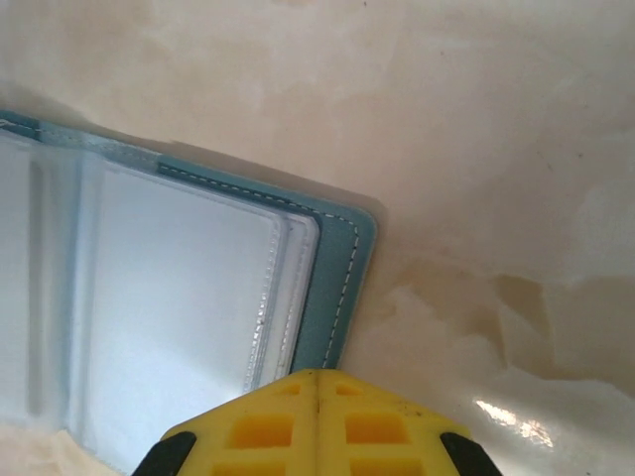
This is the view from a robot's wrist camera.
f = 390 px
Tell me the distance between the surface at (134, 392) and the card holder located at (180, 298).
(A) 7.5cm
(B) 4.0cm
(B) 4.0cm

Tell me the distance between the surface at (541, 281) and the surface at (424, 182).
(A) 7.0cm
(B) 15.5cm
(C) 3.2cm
(C) 3.2cm

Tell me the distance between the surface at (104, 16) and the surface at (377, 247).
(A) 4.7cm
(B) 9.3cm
(B) 9.3cm

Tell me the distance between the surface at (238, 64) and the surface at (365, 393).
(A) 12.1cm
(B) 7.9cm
(B) 7.9cm

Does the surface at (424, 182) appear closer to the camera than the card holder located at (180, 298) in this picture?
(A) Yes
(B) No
(A) Yes

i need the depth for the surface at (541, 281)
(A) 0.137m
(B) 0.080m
(B) 0.080m

